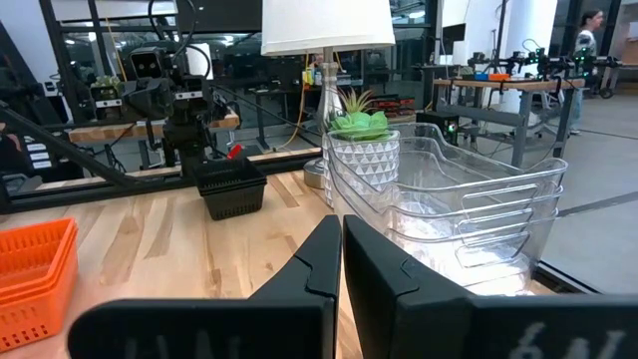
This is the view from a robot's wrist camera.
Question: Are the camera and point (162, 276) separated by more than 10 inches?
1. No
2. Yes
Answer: 2.

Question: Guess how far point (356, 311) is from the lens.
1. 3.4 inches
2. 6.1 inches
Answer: 1.

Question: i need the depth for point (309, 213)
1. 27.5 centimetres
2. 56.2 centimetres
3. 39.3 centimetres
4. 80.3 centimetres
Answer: 2.

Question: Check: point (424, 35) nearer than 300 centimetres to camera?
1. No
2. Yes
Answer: 1.

